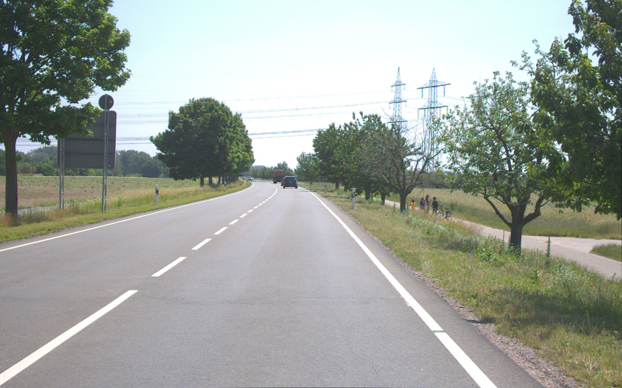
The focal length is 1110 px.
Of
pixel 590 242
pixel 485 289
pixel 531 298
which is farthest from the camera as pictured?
pixel 590 242

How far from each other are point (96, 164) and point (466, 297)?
31126 millimetres

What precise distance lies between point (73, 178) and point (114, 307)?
1235 inches

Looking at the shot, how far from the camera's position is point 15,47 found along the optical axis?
3506 centimetres

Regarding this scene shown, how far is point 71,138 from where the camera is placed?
43.1m

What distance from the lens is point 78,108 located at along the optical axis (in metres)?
38.2

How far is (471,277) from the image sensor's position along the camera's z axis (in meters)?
17.2

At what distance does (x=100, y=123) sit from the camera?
37918mm

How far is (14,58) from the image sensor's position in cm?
3455

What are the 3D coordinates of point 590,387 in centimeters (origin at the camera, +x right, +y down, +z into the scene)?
(206, 144, 814)

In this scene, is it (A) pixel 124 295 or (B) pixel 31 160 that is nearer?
(A) pixel 124 295

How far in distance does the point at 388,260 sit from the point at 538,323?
809cm

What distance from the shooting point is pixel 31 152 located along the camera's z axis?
1466 inches

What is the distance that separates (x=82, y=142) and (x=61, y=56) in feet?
24.4

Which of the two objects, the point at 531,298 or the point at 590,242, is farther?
the point at 590,242

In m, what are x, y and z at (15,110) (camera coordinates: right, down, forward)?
(-9.22, -2.49, 34.86)

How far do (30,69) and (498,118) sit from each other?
47.1ft

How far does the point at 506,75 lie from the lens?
89.3 feet

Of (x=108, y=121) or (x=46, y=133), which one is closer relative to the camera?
(x=46, y=133)

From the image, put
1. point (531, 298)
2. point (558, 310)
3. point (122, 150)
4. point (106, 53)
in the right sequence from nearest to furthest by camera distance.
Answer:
point (558, 310), point (531, 298), point (106, 53), point (122, 150)

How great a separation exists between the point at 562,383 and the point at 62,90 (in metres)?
32.4

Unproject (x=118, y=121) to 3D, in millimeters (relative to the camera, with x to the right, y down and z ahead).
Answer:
(-7428, -2662, 43245)

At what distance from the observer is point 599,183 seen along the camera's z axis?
48.2ft
